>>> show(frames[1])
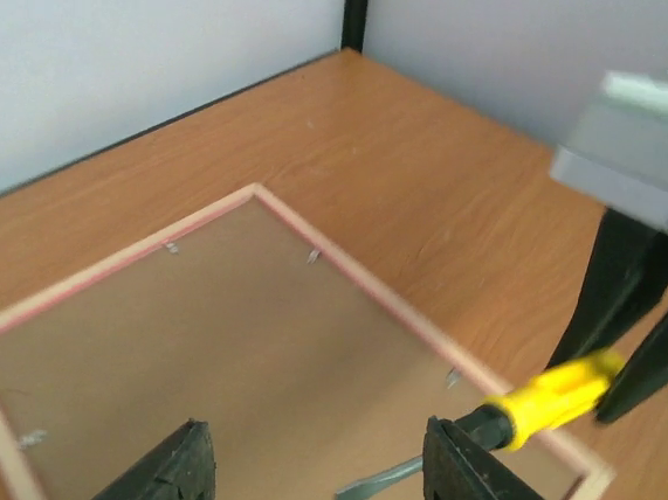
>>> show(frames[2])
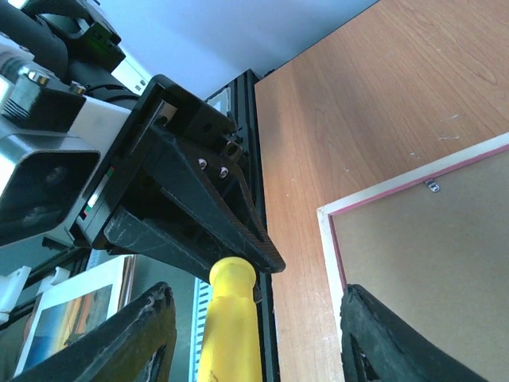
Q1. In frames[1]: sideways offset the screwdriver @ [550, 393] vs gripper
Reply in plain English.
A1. Probably 8.4 centimeters right.

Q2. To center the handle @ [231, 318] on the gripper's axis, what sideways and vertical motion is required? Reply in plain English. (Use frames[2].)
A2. 0.8 centimeters left and 0.4 centimeters down should do it.

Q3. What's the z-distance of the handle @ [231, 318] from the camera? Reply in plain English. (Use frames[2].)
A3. Close to 9.3 centimeters.

